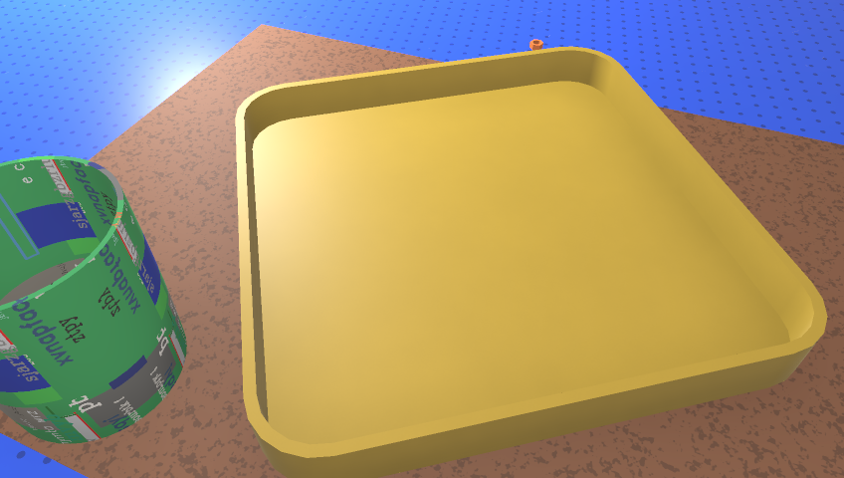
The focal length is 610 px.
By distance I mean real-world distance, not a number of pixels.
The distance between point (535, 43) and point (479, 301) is 0.283 m.
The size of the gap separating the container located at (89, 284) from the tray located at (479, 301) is 0.032 m.
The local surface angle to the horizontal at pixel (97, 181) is 90 deg.
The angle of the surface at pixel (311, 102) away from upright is 0 deg.
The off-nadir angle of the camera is 44 deg.
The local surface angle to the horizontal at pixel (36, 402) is 88 deg.
